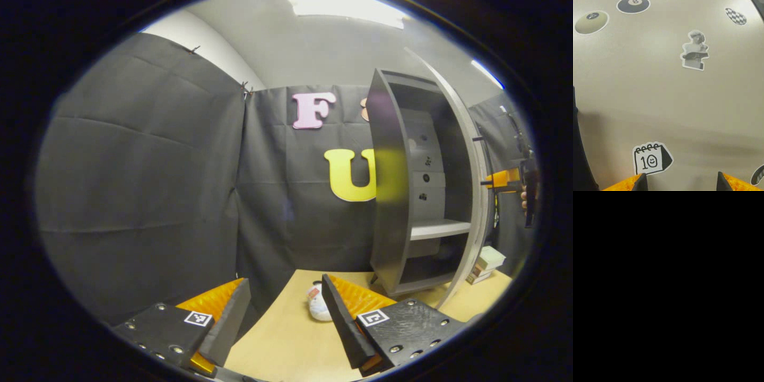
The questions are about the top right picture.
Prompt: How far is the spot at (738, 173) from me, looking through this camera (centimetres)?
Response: 17.7

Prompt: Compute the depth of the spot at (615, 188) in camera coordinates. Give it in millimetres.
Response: 99

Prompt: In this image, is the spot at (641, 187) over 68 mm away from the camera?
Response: yes

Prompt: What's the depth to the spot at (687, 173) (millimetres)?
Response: 161

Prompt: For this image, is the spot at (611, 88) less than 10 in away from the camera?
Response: yes

